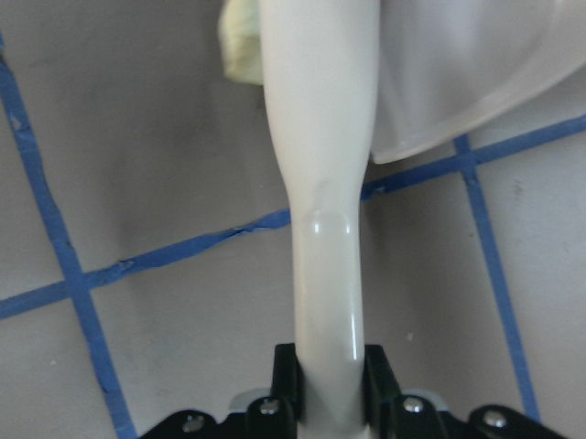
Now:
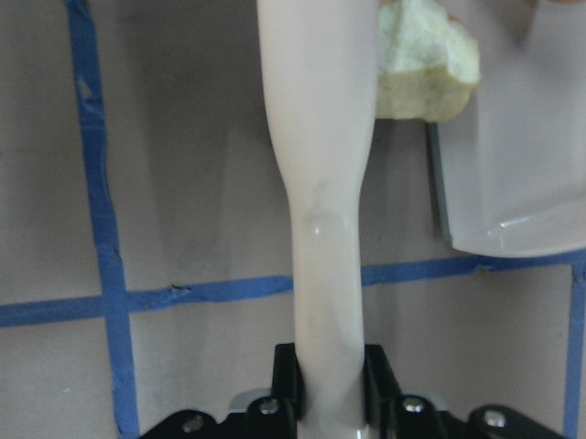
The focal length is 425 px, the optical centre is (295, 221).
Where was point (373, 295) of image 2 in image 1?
[289, 234]
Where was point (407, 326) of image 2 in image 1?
hidden
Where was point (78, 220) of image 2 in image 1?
[33, 224]
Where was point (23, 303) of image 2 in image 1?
[5, 299]
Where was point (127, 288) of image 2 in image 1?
[84, 270]
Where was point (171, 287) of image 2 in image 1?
[118, 262]
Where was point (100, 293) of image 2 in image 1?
[63, 278]
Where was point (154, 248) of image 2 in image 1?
[97, 233]
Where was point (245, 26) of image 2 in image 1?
[127, 45]
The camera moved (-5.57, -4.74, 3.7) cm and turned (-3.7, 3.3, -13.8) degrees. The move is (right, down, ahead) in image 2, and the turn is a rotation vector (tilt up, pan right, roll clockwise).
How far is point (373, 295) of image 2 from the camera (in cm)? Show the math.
Same point in image 1: (289, 234)
Lens distortion: small
With the camera's turn undone = (289, 234) rotated by (3.7, -3.3, 13.8) degrees = (265, 202)
Disparity in x = 265 - 373 = -108 px
Pixels from centre = 265 - 295 = -30 px
Depth = (focal length · move right - pixels from centre · move ahead) / disparity = (425 · (-5.57) - (-30) · 3.7) / (-108) = (-2367.25 - (-111)) / (-108) = -2256.25 / (-108) = 20.9 cm
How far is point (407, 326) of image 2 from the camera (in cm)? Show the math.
Same point in image 1: hidden, so can't triangulate
Depth by eye ≈ 21.5 cm
